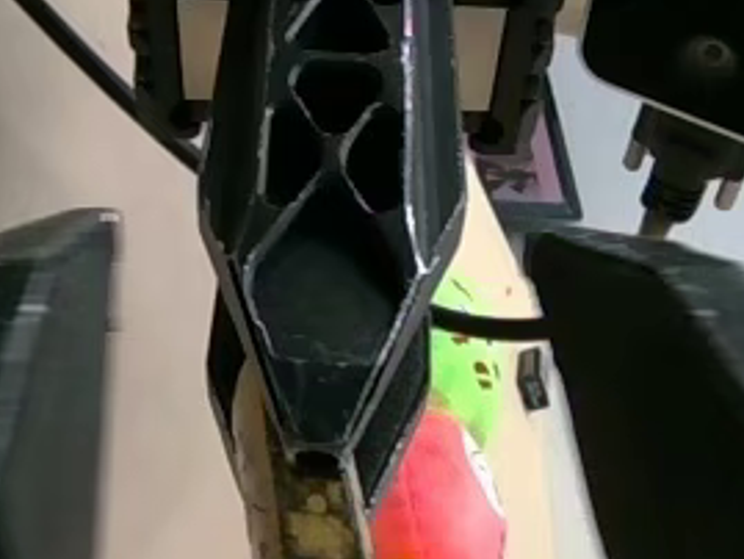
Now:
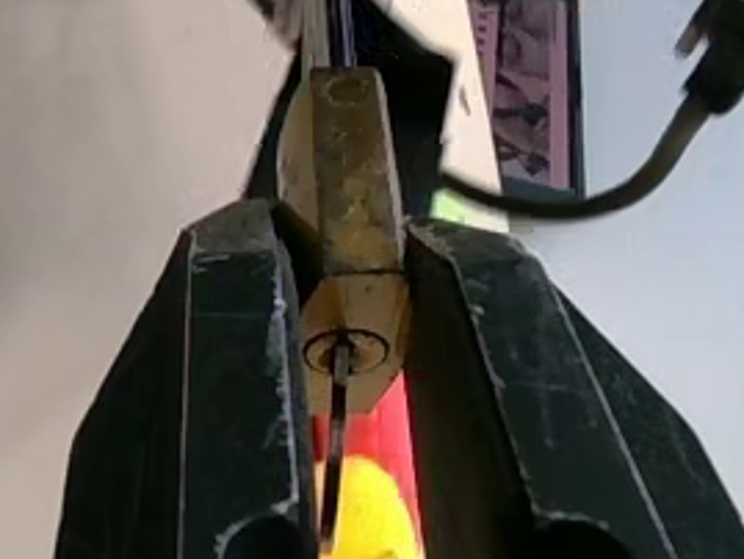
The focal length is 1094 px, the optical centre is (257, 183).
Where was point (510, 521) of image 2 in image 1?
on the gripper
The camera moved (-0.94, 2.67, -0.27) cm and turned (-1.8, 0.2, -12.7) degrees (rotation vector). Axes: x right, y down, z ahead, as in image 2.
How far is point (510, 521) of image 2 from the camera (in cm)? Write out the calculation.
Match in image 1: it moves with the camera, so can't triangulate
Estimated depth ≈ 6.3 cm
